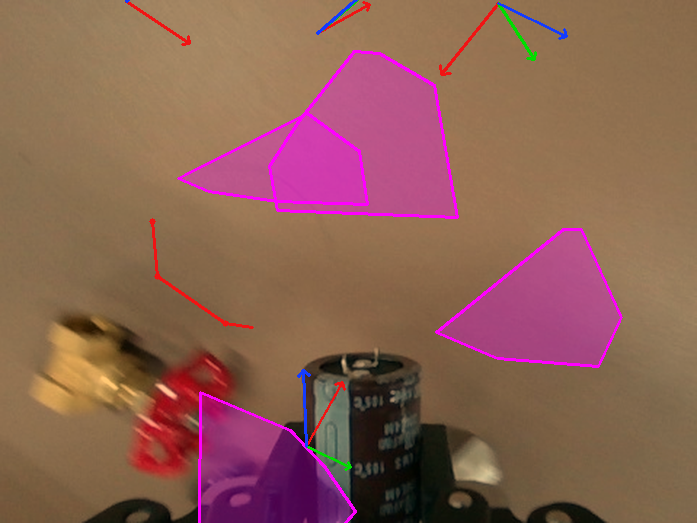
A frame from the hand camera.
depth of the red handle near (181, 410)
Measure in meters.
0.216 meters from the camera.
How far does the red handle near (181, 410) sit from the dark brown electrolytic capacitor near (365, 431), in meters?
approx 0.109 meters
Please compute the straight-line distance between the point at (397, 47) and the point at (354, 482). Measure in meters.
Somewhere around 0.174 meters.
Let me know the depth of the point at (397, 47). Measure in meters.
0.233 meters from the camera.
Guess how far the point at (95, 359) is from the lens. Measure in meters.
Roughly 0.236 meters.
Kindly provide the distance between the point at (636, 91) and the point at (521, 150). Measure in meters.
Roughly 0.056 meters.
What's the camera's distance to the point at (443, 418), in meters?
Somewhere near 0.258 meters.
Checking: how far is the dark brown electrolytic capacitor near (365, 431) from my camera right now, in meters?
The camera is 0.132 meters from the dark brown electrolytic capacitor near (365, 431).
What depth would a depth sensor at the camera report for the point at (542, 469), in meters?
Approximately 0.261 meters.
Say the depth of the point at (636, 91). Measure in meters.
Somewhere near 0.233 meters.
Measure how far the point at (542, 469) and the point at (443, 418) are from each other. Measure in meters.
They're about 0.055 meters apart.
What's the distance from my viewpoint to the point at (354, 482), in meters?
Its depth is about 0.134 meters.
